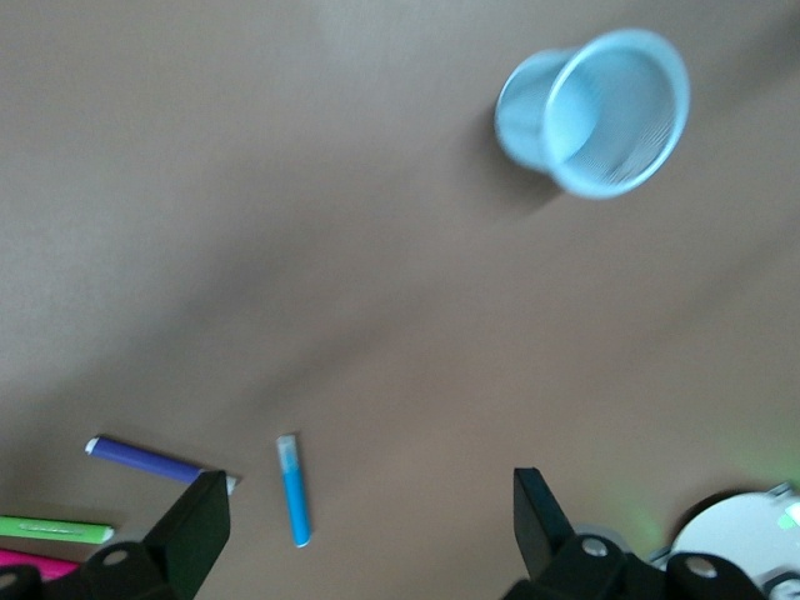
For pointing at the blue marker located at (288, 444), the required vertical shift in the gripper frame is down.
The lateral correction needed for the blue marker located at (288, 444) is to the left.
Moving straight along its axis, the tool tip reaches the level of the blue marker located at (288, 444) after 11 inches.
